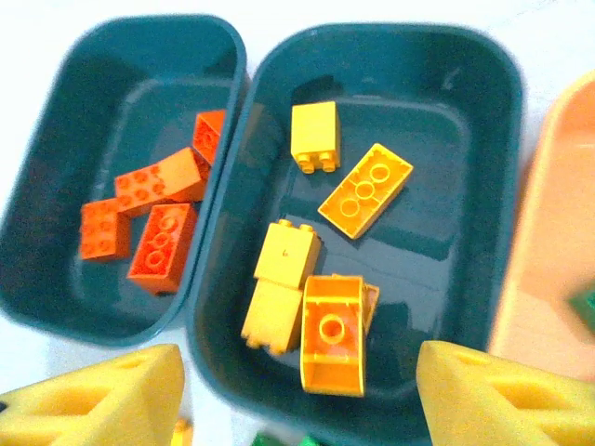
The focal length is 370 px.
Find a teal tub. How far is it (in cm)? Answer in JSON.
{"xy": [430, 92], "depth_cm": 26.3}
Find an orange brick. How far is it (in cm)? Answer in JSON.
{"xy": [155, 269], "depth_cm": 26.1}
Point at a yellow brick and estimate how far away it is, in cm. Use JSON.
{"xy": [314, 121], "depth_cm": 26.0}
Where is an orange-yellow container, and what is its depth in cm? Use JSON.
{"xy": [537, 332], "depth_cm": 22.0}
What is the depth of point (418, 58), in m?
0.239
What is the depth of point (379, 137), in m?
0.279
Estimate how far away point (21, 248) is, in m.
0.274
